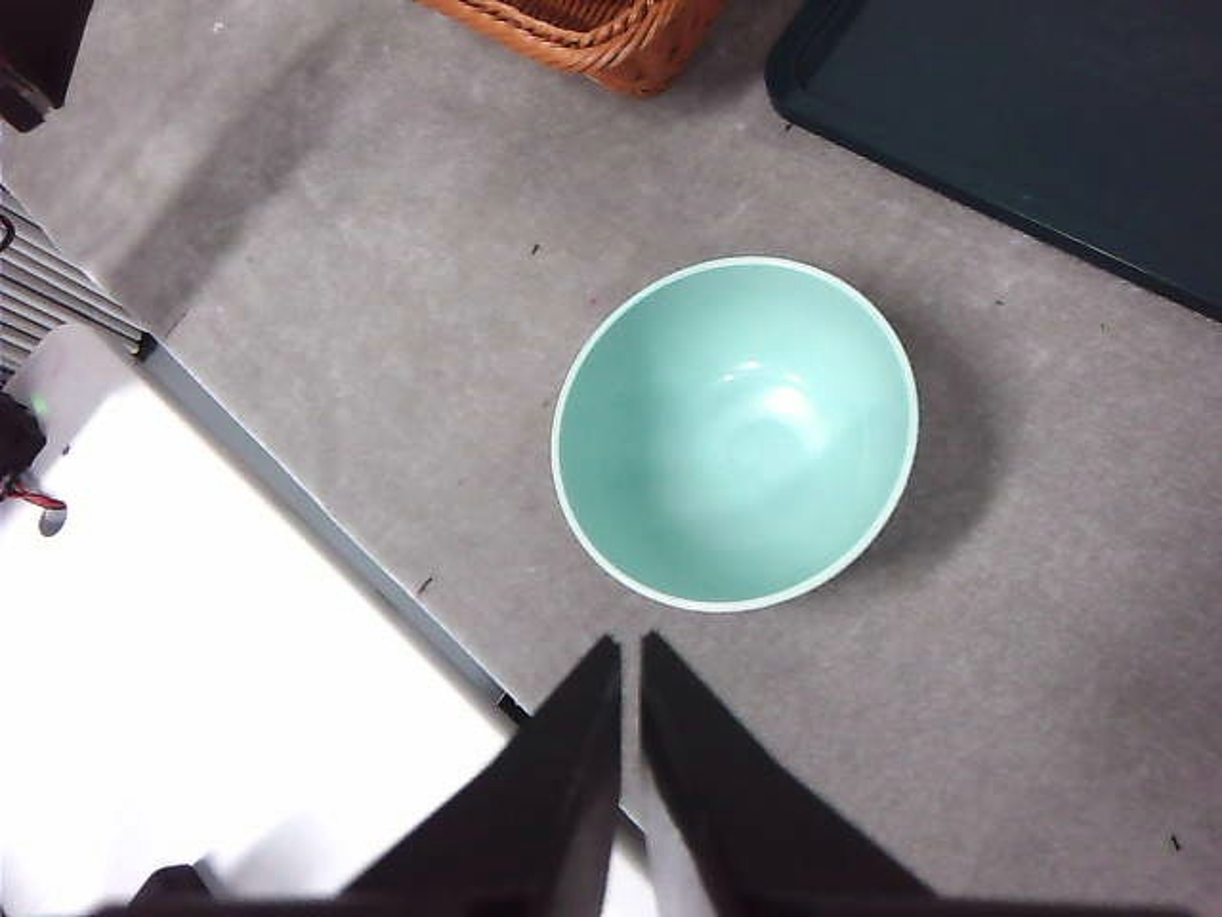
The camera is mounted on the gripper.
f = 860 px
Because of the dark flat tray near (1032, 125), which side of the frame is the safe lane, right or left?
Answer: Left.
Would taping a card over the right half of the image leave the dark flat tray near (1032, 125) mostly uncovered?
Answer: No.
